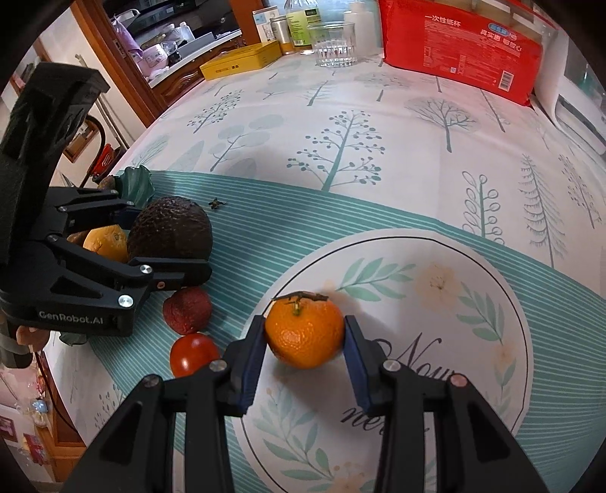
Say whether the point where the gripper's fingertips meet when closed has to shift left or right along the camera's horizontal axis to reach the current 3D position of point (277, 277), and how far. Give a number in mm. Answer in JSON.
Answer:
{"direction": "left", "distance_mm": 19}

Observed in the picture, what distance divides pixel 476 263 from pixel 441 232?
0.03m

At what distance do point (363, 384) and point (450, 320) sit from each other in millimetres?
80

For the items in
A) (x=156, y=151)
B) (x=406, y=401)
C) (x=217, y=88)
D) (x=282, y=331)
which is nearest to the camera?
(x=406, y=401)

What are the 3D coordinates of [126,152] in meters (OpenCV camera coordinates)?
(-0.371, -0.226, 0.338)

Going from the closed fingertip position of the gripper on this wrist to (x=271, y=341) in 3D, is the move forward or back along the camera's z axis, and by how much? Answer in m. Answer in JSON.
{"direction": "back", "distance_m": 0.024}

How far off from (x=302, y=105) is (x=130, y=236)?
0.785 feet

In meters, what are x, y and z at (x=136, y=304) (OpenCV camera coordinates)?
(-0.074, 0.019, 0.082)

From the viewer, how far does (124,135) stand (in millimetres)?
942

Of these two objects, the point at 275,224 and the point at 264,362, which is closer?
the point at 264,362

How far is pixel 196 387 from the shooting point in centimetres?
6.4

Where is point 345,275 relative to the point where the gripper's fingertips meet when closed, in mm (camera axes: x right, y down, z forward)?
(25, -28, 13)

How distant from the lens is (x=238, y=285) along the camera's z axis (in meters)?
0.15

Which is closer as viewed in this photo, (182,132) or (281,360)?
(281,360)

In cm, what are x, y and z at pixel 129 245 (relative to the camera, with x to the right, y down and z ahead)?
(-12.3, -1.1, 12.9)

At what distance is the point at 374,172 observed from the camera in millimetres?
172

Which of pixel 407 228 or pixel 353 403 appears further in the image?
pixel 407 228

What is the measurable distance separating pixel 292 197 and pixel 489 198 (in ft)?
0.54

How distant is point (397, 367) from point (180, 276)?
0.390 feet

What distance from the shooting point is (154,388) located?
59mm

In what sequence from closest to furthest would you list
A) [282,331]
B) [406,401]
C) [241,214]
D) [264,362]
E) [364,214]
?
[406,401], [282,331], [264,362], [364,214], [241,214]

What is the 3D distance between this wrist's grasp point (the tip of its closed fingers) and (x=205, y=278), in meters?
0.07

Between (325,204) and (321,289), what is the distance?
0.06 m

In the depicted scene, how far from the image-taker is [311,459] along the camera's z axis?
9.8cm

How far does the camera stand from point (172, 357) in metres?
0.11

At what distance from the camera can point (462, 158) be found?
0.16m

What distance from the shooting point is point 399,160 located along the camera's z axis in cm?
17.3
